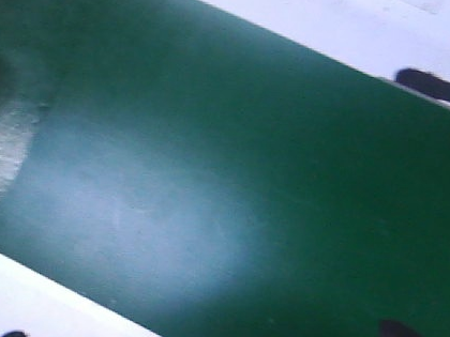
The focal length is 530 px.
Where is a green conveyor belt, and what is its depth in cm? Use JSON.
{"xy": [235, 189], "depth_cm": 23.7}
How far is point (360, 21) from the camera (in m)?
0.320
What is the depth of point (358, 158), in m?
0.237
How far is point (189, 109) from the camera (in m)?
0.242
